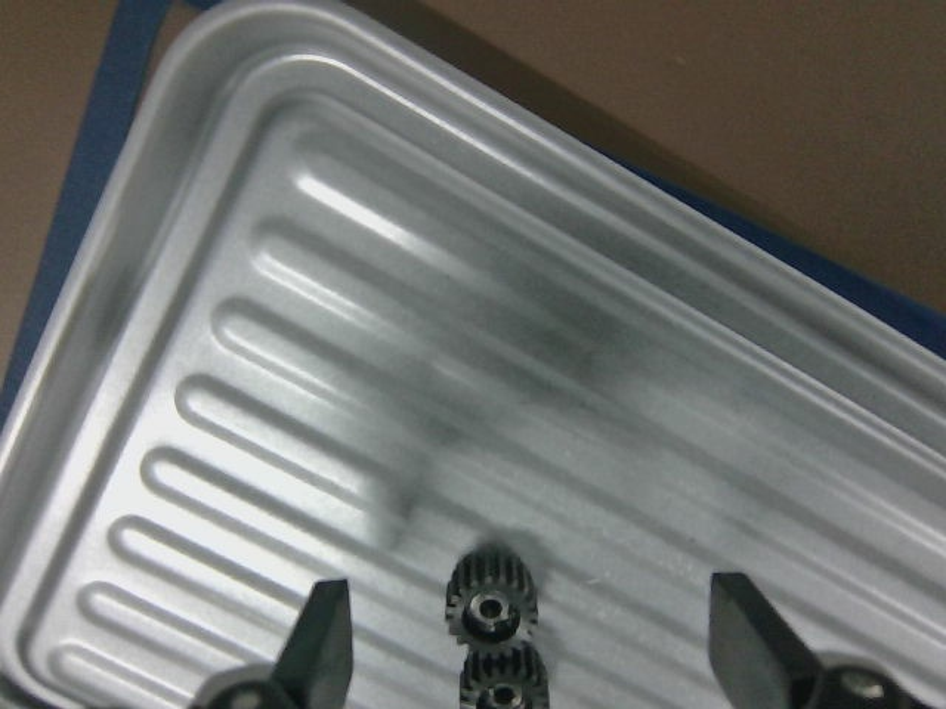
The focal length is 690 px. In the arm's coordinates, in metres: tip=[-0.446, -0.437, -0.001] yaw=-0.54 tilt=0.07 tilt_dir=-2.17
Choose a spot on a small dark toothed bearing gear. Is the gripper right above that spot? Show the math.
Small dark toothed bearing gear: pixel (489, 603)
Spot straight below the gripper: (526, 601)
Offset right in the picture ≈ -0.009 m
Offset up in the picture ≈ -0.001 m
Picture right, in the arm's axes = (cos(yaw), sin(yaw)) = (cos(-0.54), sin(-0.54)) = (0.858, -0.514)
Picture up, in the arm's axes = (-sin(yaw), cos(yaw)) = (0.514, 0.858)
Move = offset right · picture right + offset up · picture up = -0.009 · (0.858, -0.514) + (-0.001) · (0.514, 0.858) = (-0.008, 0.004) m
Goal = tip + move = (-0.446, -0.437) + (-0.008, 0.004) = (-0.454, -0.433) m
Length of the move = √((-0.008)² + 0.004²) = 0.009 m
Lined up (within 0.02 m)? 0.009 < 0.02, so yes
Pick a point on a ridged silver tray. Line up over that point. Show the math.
Ridged silver tray: pixel (296, 296)
Spot straight below the gripper: (526, 601)
Offset right in the picture ≈ -0.050 m
Offset up in the picture ≈ 0.072 m
Picture right, in the arm's axes = (cos(yaw), sin(yaw)) = (cos(-0.54), sin(-0.54)) = (0.858, -0.514)
Picture up, in the arm's axes = (-sin(yaw), cos(yaw)) = (0.514, 0.858)
Move = offset right · picture right + offset up · picture up = -0.050 · (0.858, -0.514) + 0.072 · (0.514, 0.858) = (-0.006, 0.087) m
Goal = tip + move = (-0.446, -0.437) + (-0.006, 0.087) = (-0.452, -0.350) m
Length of the move = √((-0.006)² + 0.087²) = 0.087 m
Lined up already (within 0.02 m)? 0.087 ≥ 0.02, so no
